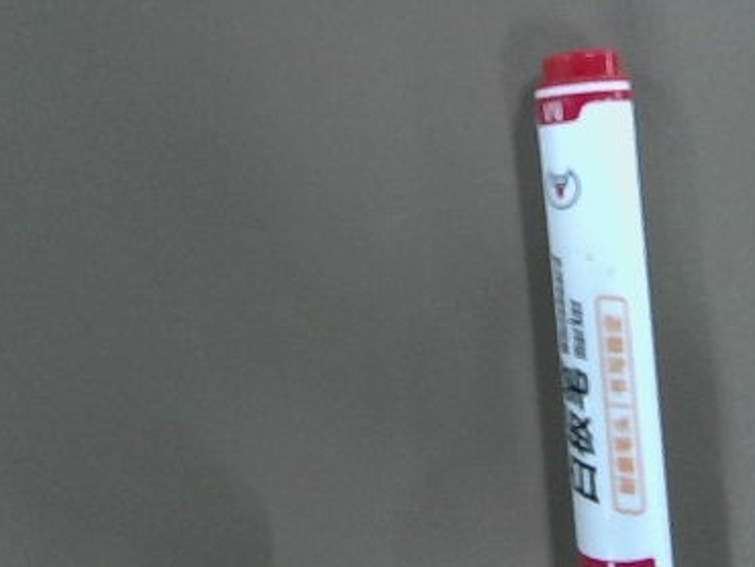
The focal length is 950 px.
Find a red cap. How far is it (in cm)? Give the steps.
Position in the image: (584, 64)
Endpoints: (544, 69), (621, 62)
Apparent size = √((621 − 544)² + (69 − 62)²) = 77 px
Physical size ≈ 1.3 cm
Depth = focal length × physical size / apparent size = 950 × 1.3 / 77 = 16.0 cm
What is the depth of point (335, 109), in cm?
16.5
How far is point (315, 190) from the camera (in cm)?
16.5
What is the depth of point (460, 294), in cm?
16.5
